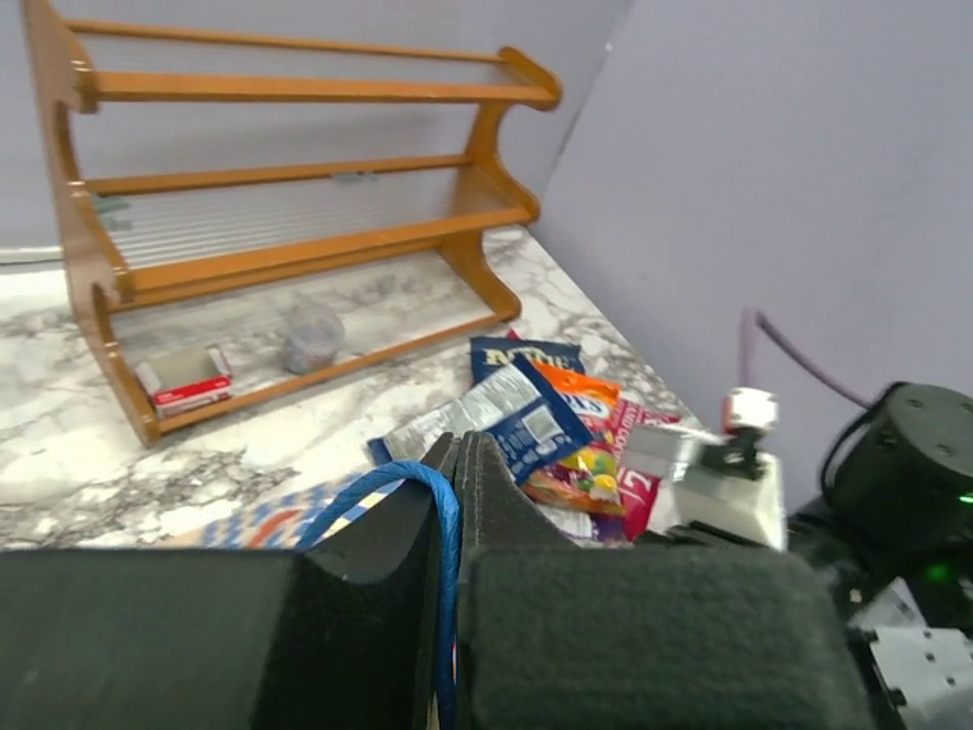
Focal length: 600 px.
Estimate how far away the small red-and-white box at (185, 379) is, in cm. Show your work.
Physical size ≈ 7.7 cm
Endpoints: (146, 392), (228, 366)
Size in the image = √((228 - 146)² + (392 - 366)²) = 86 px
Depth = focal length · physical size / size in the image = 600 · 7.7 / 86 = 53.7 cm
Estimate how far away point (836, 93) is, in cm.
67.9
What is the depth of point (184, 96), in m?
0.415
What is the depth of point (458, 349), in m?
0.777
